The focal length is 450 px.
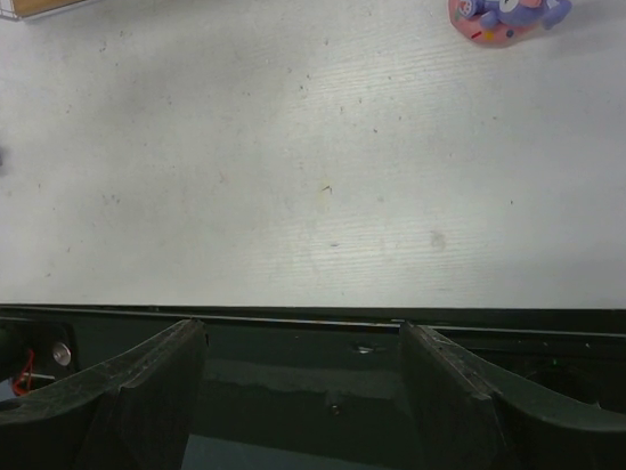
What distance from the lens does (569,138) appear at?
0.31 m

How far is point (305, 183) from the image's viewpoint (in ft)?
1.26

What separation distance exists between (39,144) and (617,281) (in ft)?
1.83

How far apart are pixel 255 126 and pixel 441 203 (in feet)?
0.56

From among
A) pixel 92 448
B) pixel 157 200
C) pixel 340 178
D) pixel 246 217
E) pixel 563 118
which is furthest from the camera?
pixel 157 200

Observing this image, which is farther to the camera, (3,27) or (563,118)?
(3,27)

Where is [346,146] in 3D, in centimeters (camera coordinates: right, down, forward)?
(2.7, -7.2, 36.5)

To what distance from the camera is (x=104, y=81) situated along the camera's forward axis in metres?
0.43

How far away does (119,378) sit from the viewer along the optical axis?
0.261ft

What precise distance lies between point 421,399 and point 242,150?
1.095 ft

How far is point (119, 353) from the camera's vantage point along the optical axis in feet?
1.68

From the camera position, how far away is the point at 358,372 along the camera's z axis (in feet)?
1.34

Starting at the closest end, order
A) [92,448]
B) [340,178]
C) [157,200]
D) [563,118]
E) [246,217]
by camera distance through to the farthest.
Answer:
[92,448] < [563,118] < [340,178] < [246,217] < [157,200]

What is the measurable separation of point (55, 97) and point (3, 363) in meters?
0.32

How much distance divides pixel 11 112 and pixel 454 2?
47.0 centimetres

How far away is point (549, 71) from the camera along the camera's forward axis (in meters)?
0.30

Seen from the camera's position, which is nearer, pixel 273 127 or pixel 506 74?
pixel 506 74

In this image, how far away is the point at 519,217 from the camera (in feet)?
1.09

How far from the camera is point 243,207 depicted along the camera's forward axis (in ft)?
1.35

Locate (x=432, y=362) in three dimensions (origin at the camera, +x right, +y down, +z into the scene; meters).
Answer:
(0.025, 0.027, 0.094)

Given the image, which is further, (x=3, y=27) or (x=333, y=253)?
(x=3, y=27)

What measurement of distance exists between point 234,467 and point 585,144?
1.494ft

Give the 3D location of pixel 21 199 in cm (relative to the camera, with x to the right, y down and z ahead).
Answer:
(-34.2, -4.2, 51.2)
